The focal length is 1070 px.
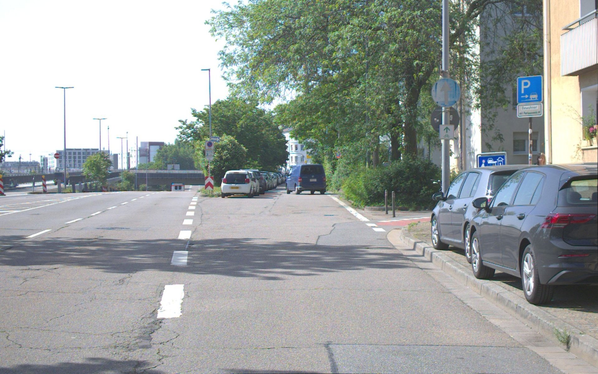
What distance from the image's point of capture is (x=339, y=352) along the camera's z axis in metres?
8.91

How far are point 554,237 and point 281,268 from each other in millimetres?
6061

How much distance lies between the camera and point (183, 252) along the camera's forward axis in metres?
18.9

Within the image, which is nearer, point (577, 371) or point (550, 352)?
point (577, 371)

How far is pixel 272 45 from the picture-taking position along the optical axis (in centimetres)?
4017

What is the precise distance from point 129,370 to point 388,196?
105 feet

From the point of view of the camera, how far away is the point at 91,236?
22816 mm

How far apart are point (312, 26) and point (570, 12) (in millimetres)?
14950

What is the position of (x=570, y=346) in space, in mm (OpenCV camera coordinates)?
(2392, 1416, 9327)

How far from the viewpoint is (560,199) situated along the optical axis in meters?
10.9

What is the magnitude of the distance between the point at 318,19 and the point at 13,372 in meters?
32.5

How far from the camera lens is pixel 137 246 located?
2046 cm

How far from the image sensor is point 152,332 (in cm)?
994

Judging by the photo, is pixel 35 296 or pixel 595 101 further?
pixel 595 101

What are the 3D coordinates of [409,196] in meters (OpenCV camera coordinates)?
(4.11, 0.47, 39.09)

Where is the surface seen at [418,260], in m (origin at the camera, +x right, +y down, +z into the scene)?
(2.01, 1.28, 17.68)

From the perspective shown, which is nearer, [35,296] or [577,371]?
[577,371]

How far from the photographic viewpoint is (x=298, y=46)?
130 feet

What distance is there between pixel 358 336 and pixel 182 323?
183 cm

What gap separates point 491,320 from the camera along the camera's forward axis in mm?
11058

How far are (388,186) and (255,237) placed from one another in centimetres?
1726

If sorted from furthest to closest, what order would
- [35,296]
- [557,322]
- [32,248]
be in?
1. [32,248]
2. [35,296]
3. [557,322]

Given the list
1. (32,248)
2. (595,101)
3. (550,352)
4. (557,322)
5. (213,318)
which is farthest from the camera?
(595,101)
